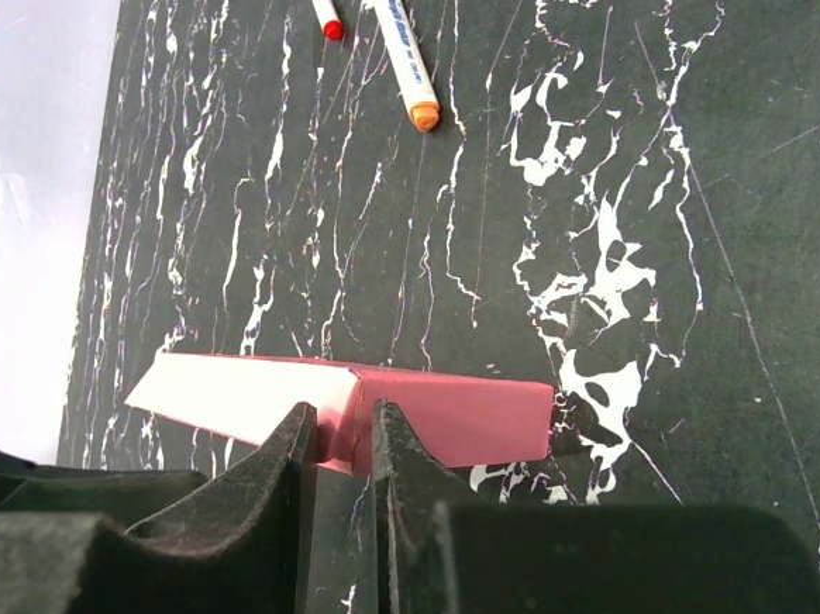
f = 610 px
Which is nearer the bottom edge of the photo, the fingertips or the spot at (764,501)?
the spot at (764,501)
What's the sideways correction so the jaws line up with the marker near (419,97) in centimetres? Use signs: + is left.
-2.7
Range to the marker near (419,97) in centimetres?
25.0
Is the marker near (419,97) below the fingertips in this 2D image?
no
